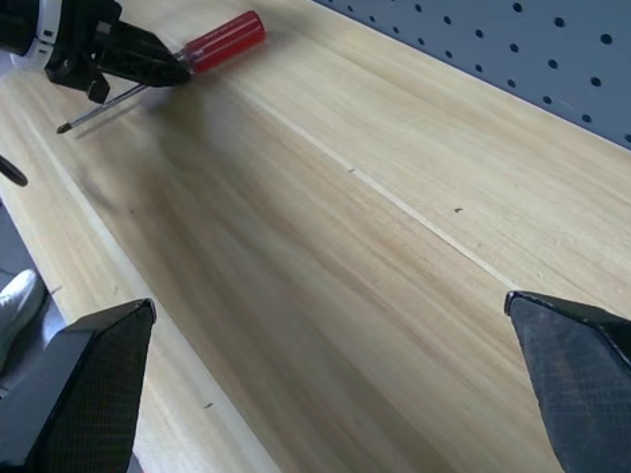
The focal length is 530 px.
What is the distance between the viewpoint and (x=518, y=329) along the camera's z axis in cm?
10.6

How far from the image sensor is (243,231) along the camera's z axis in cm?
32.8

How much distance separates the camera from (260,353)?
278mm

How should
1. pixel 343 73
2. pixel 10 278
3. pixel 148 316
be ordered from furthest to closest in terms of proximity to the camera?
pixel 10 278 > pixel 343 73 > pixel 148 316

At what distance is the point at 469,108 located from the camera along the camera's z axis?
33.7cm

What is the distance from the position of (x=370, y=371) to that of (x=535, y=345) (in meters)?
0.167

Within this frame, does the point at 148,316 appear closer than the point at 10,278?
Yes

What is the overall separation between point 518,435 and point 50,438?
213mm

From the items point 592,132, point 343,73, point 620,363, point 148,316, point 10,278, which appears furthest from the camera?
point 10,278

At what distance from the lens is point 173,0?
0.515 meters

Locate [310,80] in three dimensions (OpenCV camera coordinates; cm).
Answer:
(-0.4, -11.2, 38.9)

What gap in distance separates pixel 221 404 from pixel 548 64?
0.827 ft

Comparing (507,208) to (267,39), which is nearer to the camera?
(507,208)

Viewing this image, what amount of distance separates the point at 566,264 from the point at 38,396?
252mm

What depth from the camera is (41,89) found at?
1.581 feet

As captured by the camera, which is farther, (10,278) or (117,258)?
(10,278)

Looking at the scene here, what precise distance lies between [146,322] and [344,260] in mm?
201

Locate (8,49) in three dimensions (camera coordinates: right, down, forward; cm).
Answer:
(-19.8, -12.2, 33.3)

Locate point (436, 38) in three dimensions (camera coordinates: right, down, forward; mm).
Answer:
(78, -128, 357)

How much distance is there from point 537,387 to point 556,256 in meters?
0.186

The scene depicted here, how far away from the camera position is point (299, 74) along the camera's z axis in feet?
1.302

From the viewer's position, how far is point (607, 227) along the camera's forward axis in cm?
26.9

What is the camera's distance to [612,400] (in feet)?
0.241
